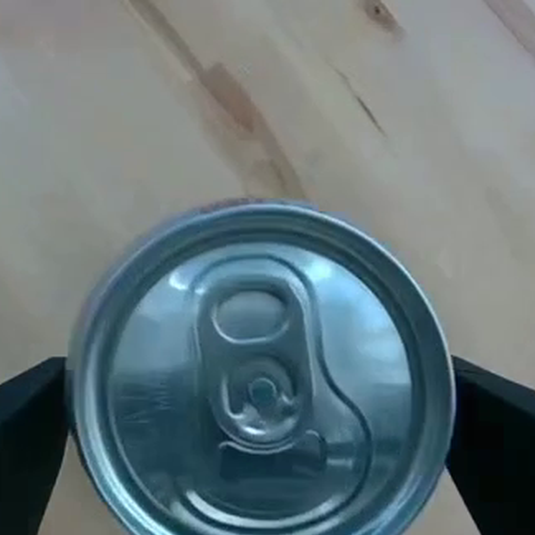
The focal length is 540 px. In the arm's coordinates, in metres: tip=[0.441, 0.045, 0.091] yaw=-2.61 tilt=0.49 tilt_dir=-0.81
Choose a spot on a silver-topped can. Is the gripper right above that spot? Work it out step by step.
Silver-topped can: pixel (263, 390)
Where the gripper would land: (259, 388)
Offset right in the picture ≈ 0.001 m
Offset up in the picture ≈ 0.000 m
Picture right, in the arm's axes = (cos(yaw), sin(yaw)) = (cos(-2.61), sin(-2.61)) = (-0.862, -0.507)
Picture up, in the arm's axes = (-sin(yaw), cos(yaw)) = (0.507, -0.862)
Move = offset right * picture right + offset up * picture up = 0.001 * (-0.862, -0.507) + 0.000 * (0.507, -0.862) = (-0.001, -0.001) m
Target = tip + move = (0.441, 0.045) + (-0.001, -0.001) = (0.440, 0.044) m
Distance to move = sqrt((-0.001)^2 + (-0.001)^2) = 0.001 m
Lined up (within 0.02 m)? 0.001 < 0.02, so yes
